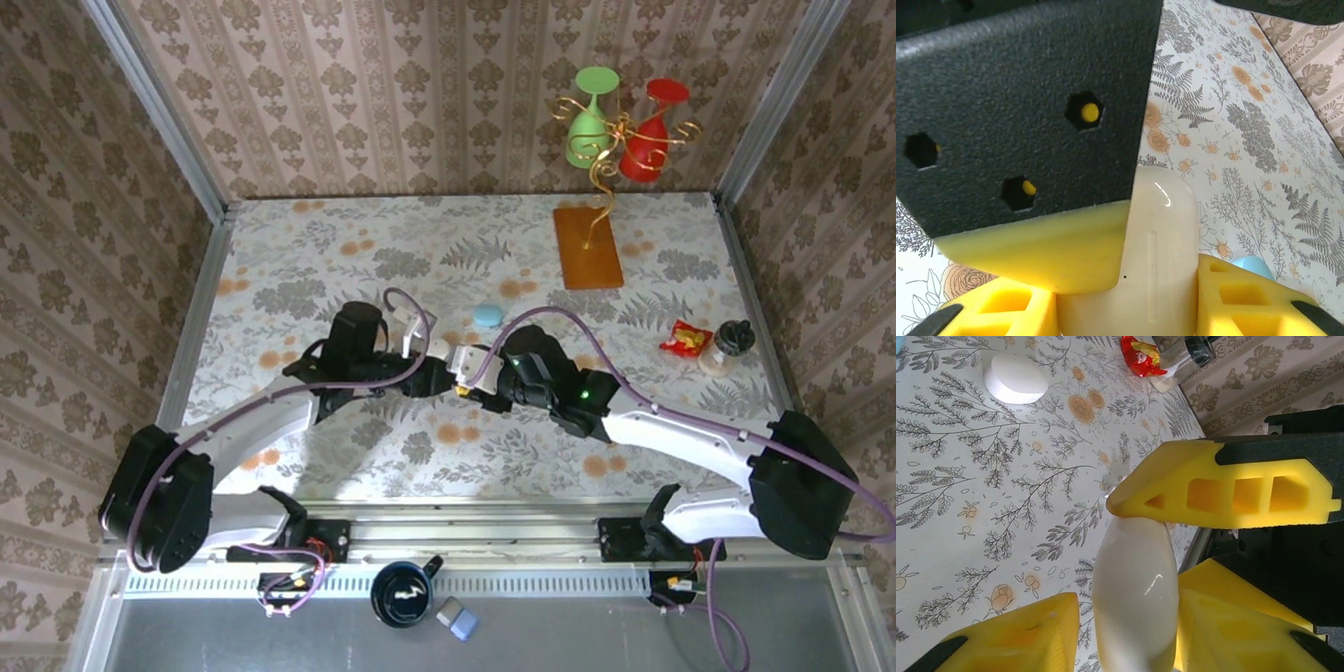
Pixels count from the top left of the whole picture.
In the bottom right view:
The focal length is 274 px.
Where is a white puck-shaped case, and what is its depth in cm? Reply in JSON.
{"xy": [1015, 377], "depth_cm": 24.7}
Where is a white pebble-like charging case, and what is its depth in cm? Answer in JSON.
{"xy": [1134, 595], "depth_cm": 6.7}
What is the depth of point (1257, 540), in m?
0.134
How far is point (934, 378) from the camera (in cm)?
21.9
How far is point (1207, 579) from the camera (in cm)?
11.4
